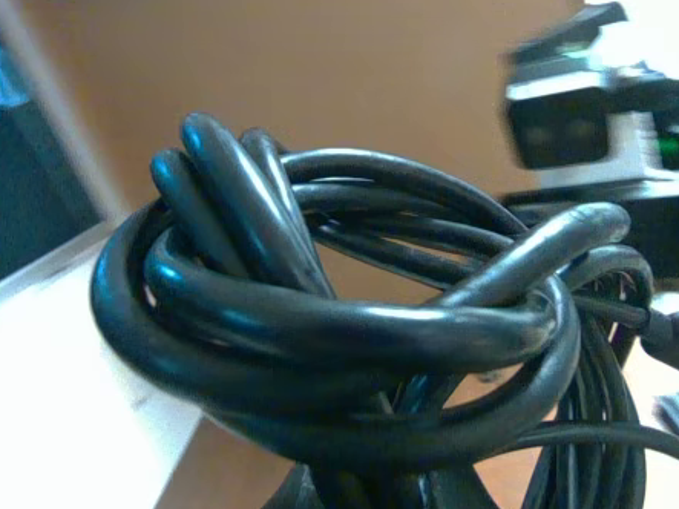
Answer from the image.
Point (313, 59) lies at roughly 0.842m from the camera.
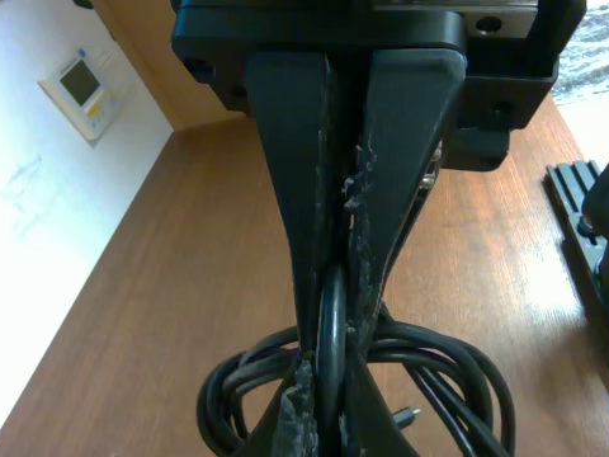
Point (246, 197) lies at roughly 0.751m from the camera.
